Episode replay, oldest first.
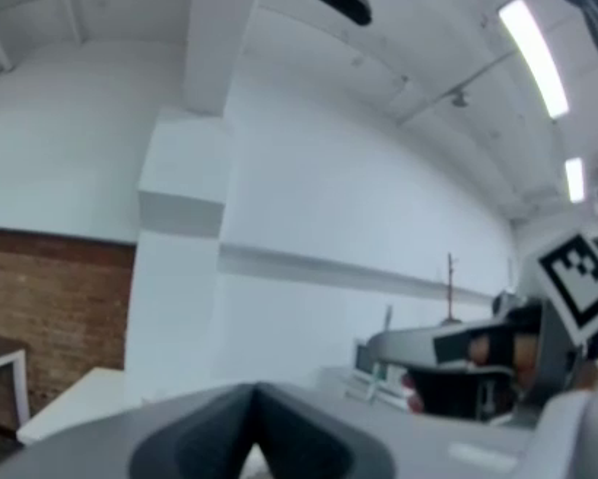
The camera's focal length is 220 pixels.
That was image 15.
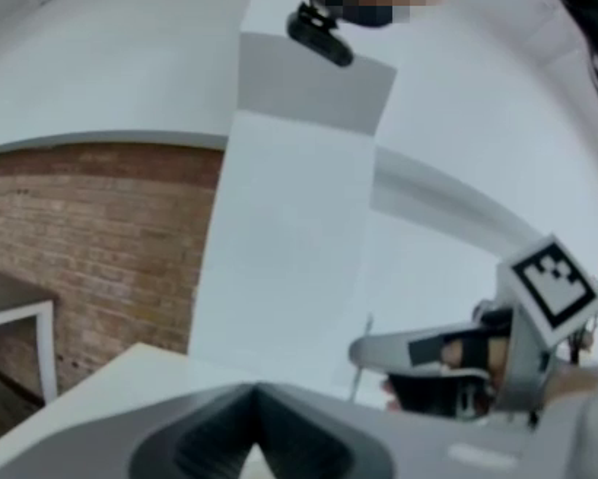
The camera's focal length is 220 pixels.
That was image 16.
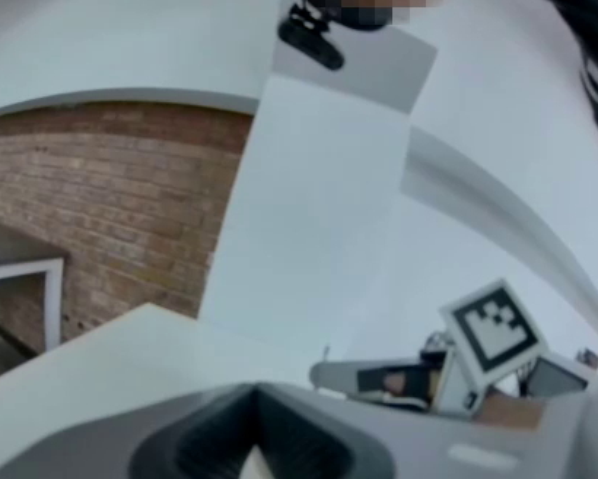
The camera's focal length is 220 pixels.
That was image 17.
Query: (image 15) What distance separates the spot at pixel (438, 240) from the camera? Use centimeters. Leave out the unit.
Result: 213.3
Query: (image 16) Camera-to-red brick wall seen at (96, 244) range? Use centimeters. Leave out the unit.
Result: 61.7
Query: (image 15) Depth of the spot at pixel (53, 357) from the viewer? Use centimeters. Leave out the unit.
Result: 61.3
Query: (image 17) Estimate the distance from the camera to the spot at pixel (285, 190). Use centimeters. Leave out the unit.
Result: 53.6
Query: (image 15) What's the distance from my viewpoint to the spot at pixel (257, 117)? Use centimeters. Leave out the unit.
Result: 144.2
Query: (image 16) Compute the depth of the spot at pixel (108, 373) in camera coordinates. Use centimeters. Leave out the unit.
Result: 28.6
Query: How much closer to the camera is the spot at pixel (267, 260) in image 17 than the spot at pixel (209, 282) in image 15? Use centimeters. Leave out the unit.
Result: 46.4
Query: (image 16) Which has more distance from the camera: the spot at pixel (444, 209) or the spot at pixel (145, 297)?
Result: spot at pixel (444, 209)
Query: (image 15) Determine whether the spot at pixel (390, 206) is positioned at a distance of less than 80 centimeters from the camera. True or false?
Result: false
